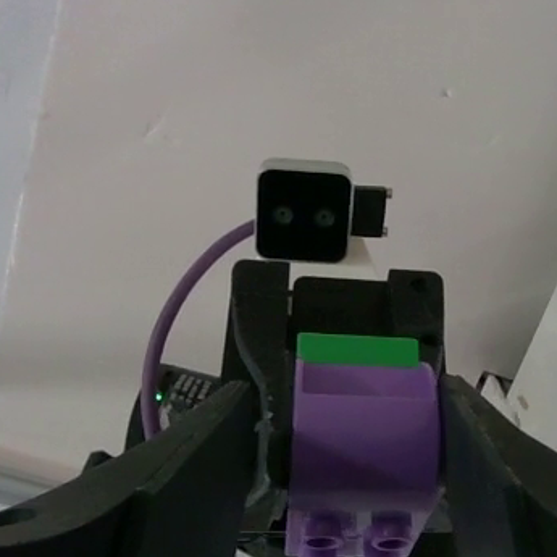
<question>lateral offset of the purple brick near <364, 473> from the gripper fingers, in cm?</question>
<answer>Right: 0.4 centimetres</answer>
